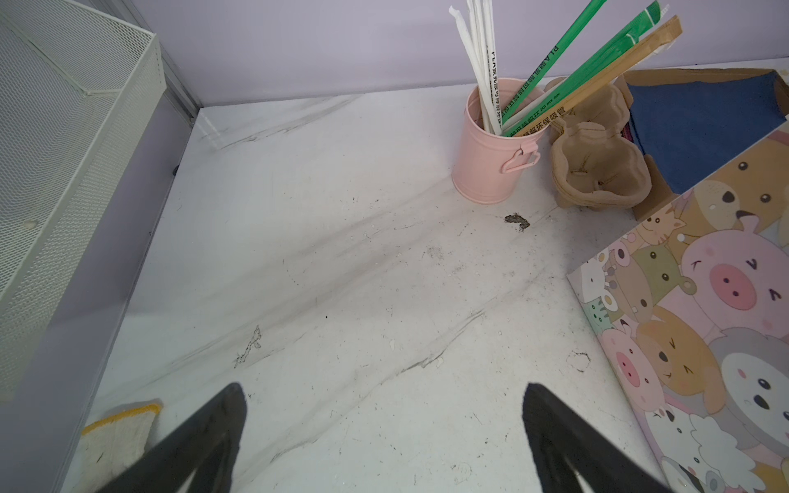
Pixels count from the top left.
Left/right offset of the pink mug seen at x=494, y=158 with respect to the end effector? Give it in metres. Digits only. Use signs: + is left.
-0.129

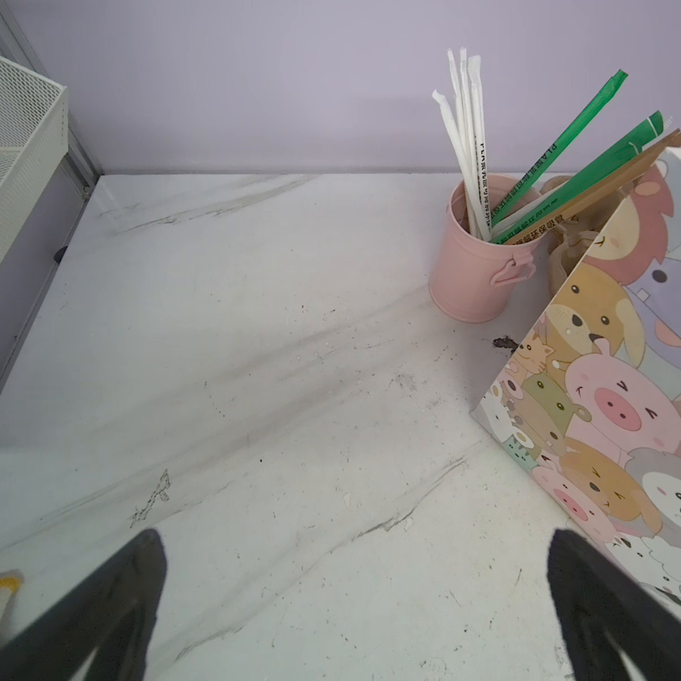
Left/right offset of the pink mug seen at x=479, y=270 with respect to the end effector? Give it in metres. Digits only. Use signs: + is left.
-0.118

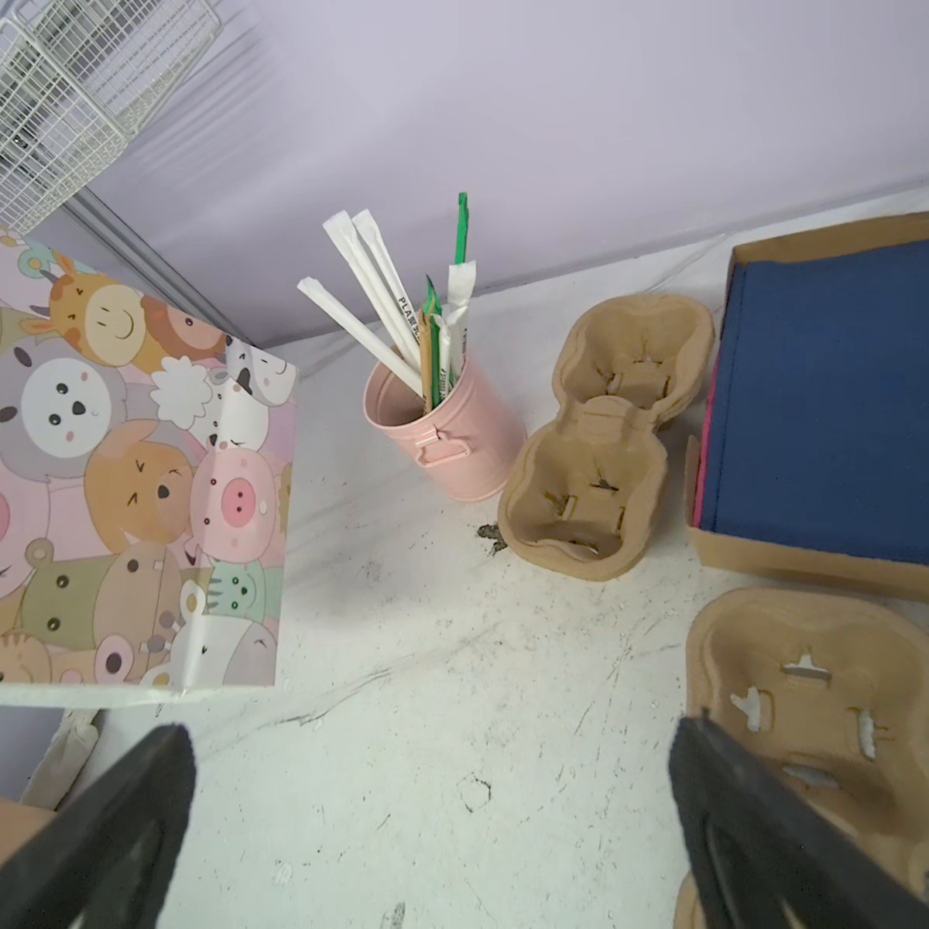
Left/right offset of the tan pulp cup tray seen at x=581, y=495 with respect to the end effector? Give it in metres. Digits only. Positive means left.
-0.120

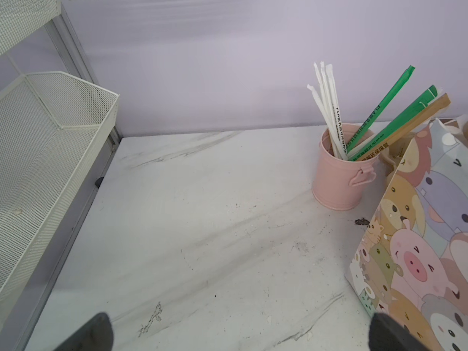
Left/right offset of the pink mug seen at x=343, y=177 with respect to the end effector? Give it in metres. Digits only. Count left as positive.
-0.166

